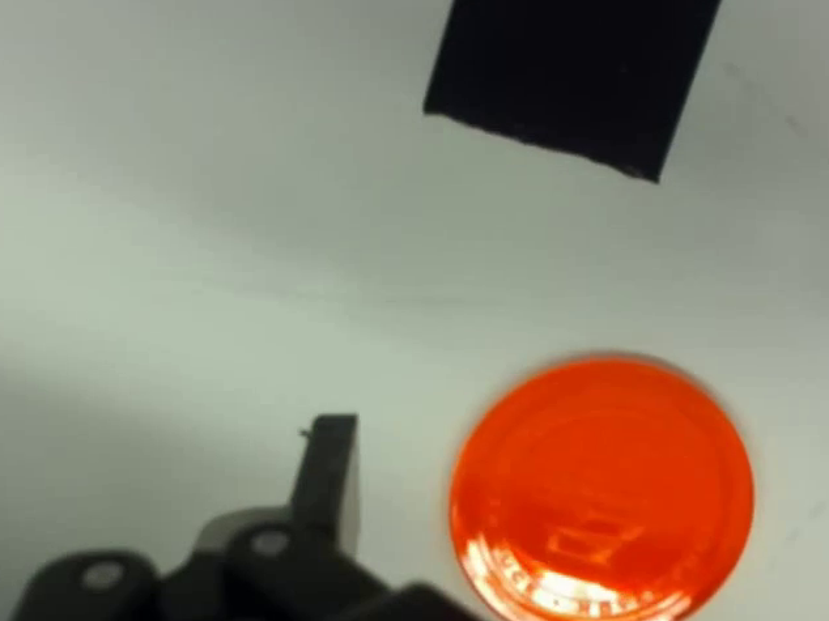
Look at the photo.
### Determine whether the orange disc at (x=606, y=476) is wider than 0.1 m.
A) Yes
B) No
B) No

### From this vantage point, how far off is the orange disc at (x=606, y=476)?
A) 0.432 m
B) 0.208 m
B) 0.208 m

